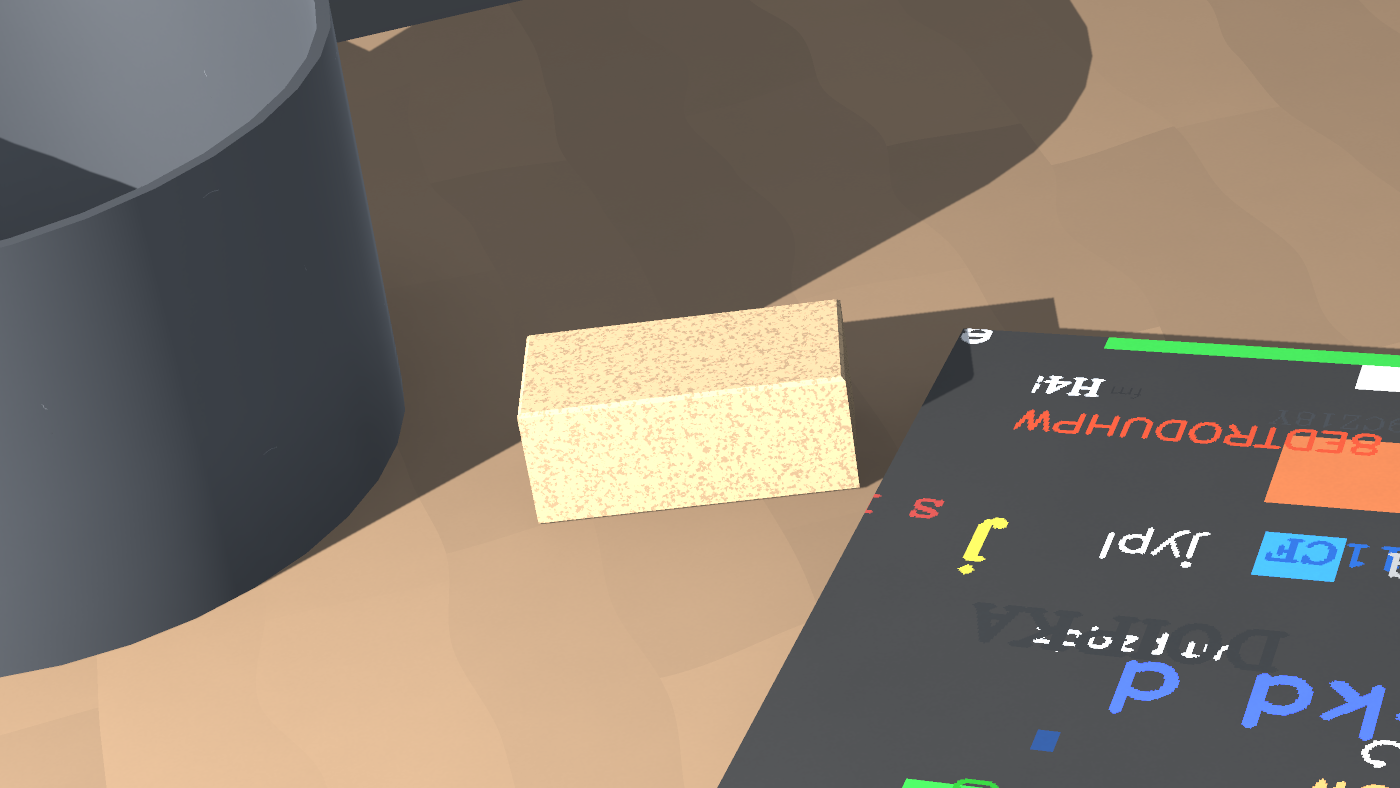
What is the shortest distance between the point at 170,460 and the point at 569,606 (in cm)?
8.5

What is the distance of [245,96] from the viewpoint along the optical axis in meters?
0.695

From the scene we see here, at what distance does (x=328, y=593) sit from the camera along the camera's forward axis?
2.005 feet

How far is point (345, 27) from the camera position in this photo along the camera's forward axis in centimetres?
247.9

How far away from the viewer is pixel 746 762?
0.525 metres

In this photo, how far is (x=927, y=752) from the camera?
1.707ft

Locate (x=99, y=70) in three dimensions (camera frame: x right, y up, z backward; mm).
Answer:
(-144, 78, -709)

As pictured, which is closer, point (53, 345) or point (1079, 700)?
point (1079, 700)

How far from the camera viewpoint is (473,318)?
0.702 metres

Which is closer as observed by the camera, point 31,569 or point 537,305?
point 31,569

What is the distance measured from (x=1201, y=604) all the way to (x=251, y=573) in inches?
7.80

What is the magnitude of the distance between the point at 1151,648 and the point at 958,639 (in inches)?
1.40

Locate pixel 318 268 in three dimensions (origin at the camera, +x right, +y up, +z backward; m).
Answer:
(-0.079, 0.026, -0.612)

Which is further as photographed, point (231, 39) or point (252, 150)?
point (231, 39)

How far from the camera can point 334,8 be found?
99.11 inches

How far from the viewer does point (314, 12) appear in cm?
63.9

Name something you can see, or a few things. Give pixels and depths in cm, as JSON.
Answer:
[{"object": "box", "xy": [688, 412], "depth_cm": 60.6}]

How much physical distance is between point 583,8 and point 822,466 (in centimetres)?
27.4
